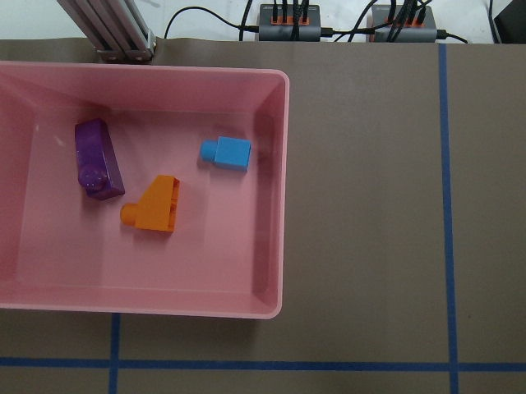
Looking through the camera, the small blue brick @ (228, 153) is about 438 millimeters away.
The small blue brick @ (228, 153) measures 35 millimeters across.
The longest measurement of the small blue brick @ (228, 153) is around 58 millimeters.
